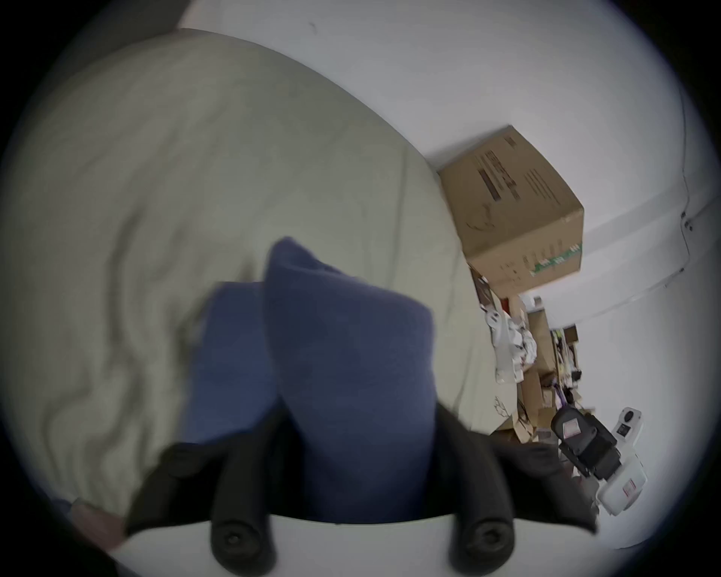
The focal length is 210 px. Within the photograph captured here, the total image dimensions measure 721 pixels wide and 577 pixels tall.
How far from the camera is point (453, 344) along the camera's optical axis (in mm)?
427

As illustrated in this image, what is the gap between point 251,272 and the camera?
189 mm

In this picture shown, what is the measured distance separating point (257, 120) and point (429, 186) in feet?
2.134

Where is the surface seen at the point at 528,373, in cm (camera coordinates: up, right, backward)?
(-60.3, 120.1, -113.8)

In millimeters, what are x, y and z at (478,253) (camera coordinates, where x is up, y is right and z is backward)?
(130, 424, -692)

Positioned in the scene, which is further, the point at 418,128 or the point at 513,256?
the point at 418,128

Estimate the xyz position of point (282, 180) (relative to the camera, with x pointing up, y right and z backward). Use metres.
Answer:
(0.145, -0.105, -0.250)

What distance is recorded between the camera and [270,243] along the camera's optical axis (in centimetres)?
21.2

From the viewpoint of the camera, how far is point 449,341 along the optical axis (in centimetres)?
41.5

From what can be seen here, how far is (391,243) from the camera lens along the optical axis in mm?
376

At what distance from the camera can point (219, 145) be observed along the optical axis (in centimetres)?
19.5

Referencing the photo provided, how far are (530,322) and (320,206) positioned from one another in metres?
1.731

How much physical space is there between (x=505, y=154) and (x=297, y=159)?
36.72 inches

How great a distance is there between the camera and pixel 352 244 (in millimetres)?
303

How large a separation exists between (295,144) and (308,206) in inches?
5.40

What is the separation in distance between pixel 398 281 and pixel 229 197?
10.86 inches

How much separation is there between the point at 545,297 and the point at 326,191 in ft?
9.195

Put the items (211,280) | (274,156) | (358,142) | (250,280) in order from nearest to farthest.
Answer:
1. (211,280)
2. (250,280)
3. (274,156)
4. (358,142)

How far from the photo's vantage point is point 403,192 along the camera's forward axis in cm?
51.2

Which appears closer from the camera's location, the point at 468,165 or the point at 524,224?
the point at 524,224

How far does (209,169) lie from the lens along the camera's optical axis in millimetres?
180

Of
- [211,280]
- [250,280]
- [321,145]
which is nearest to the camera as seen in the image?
[211,280]

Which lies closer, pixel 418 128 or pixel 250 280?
pixel 250 280
